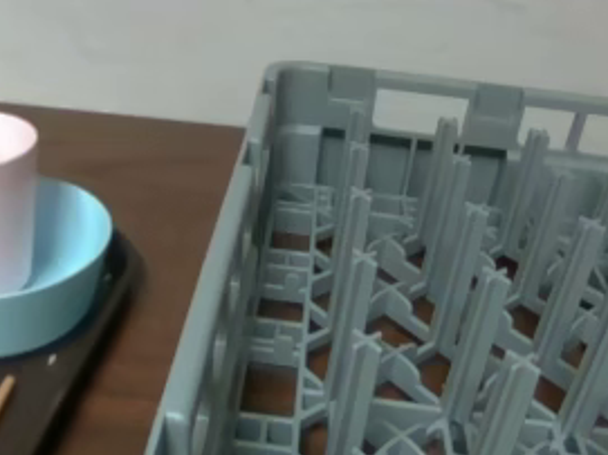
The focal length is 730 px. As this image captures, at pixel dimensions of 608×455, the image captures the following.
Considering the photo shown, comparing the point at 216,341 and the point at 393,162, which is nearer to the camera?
the point at 216,341

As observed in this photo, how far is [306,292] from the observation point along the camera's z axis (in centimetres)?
39.5

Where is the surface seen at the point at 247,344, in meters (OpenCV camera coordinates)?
(-0.026, 0.054, 0.336)

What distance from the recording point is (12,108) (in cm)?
59.4

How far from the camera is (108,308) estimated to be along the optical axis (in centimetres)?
37.0

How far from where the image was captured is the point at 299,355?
1.144ft

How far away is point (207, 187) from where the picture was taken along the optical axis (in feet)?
1.678

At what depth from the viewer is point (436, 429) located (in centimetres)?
31.7

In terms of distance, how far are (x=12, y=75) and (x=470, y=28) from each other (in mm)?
375

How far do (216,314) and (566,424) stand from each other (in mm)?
182

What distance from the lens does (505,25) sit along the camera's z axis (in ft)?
1.876

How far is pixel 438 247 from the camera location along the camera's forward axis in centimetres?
40.8

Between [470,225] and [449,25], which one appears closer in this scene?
[470,225]

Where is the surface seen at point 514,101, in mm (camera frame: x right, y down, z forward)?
(134, -80, 472)

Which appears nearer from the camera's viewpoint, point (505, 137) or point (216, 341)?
point (216, 341)

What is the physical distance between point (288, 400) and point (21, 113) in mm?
387

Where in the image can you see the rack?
[499,344]

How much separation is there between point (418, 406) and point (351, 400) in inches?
3.03
